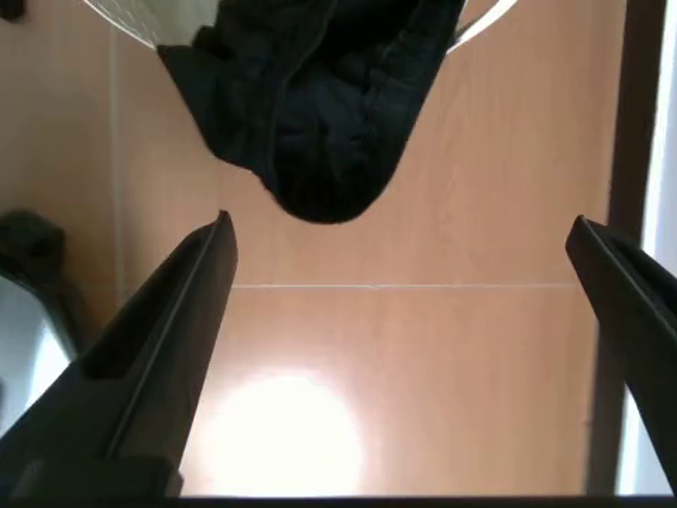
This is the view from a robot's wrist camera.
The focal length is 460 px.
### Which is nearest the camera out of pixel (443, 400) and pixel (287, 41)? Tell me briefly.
pixel (287, 41)

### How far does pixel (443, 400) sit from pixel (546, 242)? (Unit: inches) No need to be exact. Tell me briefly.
approx 13 inches

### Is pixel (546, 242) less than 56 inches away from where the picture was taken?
Yes.

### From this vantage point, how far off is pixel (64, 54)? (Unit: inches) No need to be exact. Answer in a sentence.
I'd say 26 inches.

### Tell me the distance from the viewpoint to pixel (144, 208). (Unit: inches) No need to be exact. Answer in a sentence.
It's roughly 28 inches from the lens.

